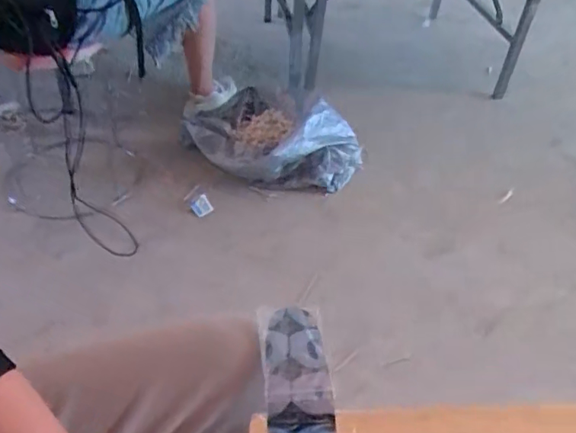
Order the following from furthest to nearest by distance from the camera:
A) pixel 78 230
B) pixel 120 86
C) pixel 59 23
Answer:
pixel 120 86, pixel 78 230, pixel 59 23

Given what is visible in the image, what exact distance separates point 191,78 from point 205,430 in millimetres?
1237

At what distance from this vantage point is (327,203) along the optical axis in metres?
1.366

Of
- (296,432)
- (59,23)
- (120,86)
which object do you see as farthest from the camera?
(120,86)

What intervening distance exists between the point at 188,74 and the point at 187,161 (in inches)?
10.41

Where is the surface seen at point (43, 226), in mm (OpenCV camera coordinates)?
(-593, 23, 1279)

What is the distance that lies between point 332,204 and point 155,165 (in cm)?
52.2

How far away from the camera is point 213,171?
1478mm

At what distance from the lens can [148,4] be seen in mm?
1241

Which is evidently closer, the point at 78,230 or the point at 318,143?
the point at 78,230

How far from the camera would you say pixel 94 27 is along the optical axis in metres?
1.070

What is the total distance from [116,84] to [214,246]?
603mm

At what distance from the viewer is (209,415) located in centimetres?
49.0

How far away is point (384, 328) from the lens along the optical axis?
42.97 inches

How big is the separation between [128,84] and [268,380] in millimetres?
1217

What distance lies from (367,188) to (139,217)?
645 mm

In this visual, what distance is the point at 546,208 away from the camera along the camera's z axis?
1507 millimetres

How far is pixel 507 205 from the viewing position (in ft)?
4.983

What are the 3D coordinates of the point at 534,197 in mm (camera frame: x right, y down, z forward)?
(718, -57, 1536)

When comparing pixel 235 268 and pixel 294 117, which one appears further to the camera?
pixel 294 117

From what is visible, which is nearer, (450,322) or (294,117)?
(450,322)

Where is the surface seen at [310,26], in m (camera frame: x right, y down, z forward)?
(0.074, -0.627, 1.740)

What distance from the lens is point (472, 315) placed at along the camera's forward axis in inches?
44.37
